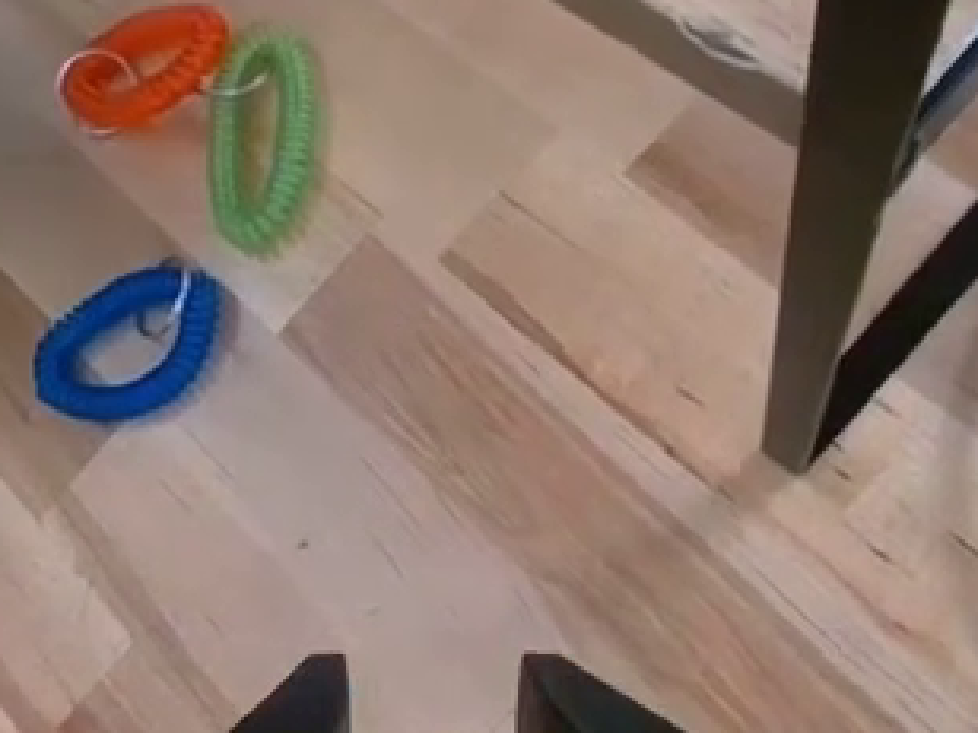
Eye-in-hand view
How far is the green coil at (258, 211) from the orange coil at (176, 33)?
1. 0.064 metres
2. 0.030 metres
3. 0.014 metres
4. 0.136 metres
1
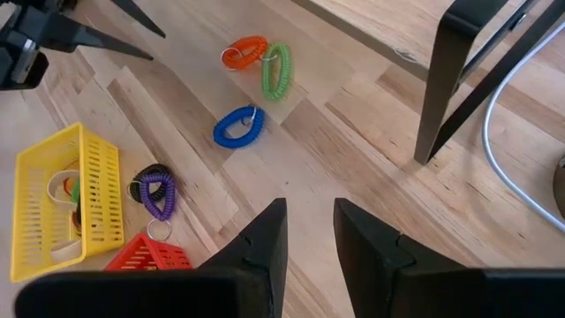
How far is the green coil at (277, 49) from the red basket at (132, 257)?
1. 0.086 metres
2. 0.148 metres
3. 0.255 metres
3
